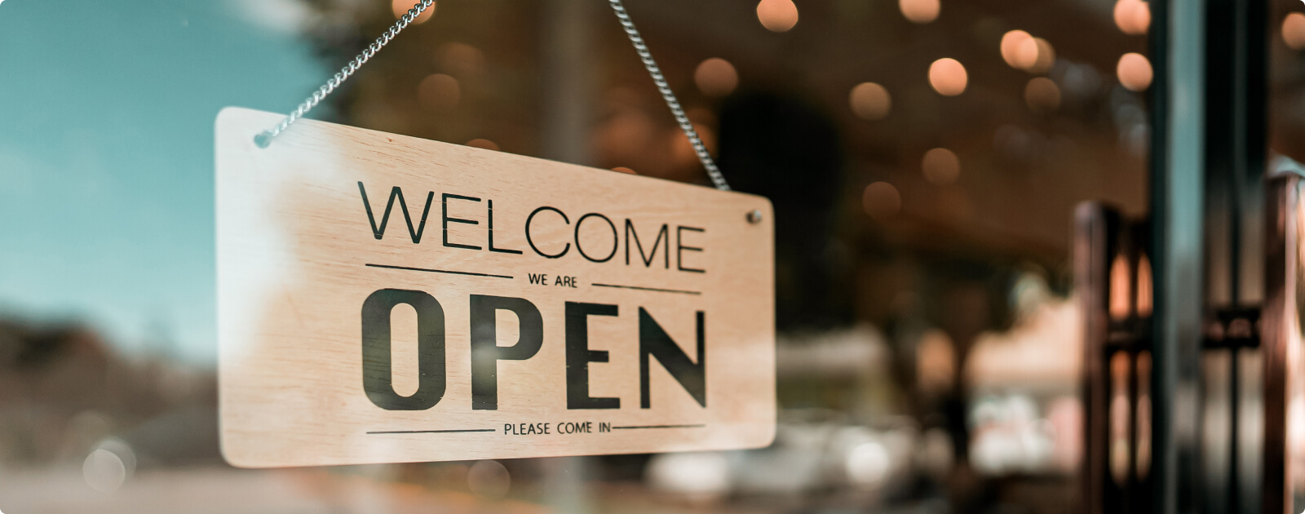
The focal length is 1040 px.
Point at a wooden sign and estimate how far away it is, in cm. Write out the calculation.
Position in the image: (479, 304)
Opposite edges: (221, 281), (773, 331)
Size in pixels = √((773 - 221)² + (331 - 281)²) = 554 px
True size ≈ 27.0 cm
Depth = focal length · true size / size in pixels = 1040 · 27.0 / 554 = 50.7 cm
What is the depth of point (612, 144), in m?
0.73
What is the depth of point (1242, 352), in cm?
74.0
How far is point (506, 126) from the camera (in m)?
0.67
